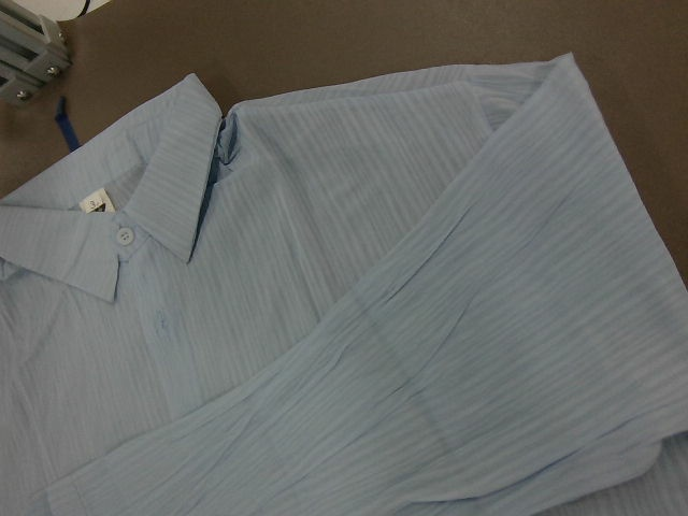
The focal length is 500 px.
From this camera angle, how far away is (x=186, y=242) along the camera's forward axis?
0.330m

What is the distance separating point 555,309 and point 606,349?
0.097ft

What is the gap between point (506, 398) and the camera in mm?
256

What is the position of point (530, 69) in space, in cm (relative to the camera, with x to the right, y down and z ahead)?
(10.1, -10.2, 27.1)

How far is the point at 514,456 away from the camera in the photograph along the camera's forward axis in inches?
9.86

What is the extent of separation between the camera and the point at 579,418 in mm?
238

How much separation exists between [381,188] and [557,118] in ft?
0.329

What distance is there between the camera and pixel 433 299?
27.5 cm

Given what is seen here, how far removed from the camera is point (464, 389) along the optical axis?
264mm

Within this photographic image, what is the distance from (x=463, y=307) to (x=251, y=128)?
0.174 metres

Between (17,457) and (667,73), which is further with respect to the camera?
(17,457)

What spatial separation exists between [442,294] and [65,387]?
0.277 metres

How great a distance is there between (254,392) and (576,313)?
0.619 ft

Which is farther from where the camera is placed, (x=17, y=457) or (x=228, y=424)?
(x=17, y=457)

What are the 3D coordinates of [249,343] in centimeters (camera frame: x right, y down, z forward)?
(-6.0, 5.4, 31.1)

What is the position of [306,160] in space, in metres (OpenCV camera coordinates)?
(-0.024, -0.060, 0.309)

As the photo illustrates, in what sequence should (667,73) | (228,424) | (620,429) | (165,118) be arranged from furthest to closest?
1. (165,118)
2. (228,424)
3. (667,73)
4. (620,429)

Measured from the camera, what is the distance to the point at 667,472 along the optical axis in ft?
0.760

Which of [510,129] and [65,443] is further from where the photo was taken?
[65,443]

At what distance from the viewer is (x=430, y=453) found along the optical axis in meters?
0.264

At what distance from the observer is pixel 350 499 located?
0.904 ft

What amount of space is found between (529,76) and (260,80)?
16.7cm

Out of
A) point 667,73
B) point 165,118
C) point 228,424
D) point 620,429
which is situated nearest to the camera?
point 620,429
